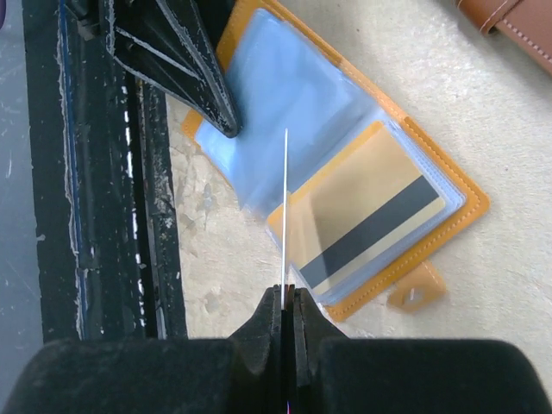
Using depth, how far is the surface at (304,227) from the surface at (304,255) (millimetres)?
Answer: 16 mm
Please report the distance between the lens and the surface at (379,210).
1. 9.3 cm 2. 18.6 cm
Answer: 2.
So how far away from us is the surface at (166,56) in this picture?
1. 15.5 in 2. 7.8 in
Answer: 2.
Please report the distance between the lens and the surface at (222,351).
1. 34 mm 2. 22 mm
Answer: 1.
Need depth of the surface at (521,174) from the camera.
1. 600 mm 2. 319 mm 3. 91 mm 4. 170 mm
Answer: 4.
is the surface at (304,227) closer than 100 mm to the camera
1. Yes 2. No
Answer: 2.
